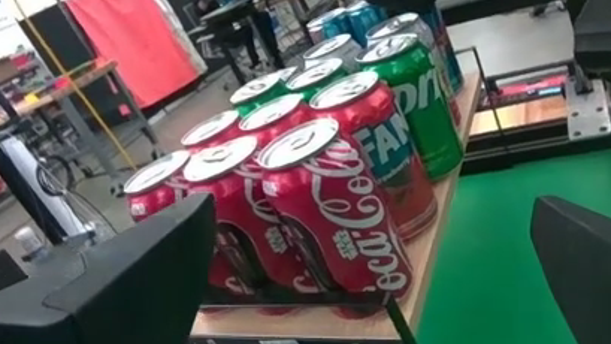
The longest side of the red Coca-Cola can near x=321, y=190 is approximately 11 centimetres.
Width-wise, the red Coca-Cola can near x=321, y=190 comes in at 6 centimetres.
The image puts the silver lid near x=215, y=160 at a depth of 32 centimetres.
